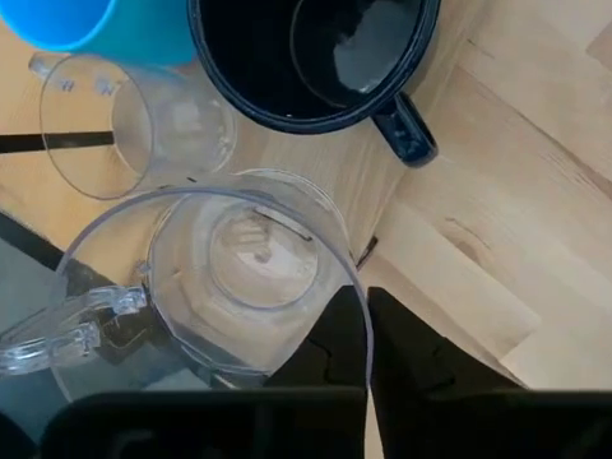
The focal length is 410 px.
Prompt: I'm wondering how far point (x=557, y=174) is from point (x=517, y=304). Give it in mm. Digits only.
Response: 92

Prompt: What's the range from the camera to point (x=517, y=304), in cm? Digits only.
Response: 27.9

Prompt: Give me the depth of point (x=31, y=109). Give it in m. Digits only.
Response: 0.381

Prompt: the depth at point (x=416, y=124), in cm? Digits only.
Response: 17.6

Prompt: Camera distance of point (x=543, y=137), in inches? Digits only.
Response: 9.8

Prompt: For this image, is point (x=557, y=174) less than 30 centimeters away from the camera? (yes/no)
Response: yes

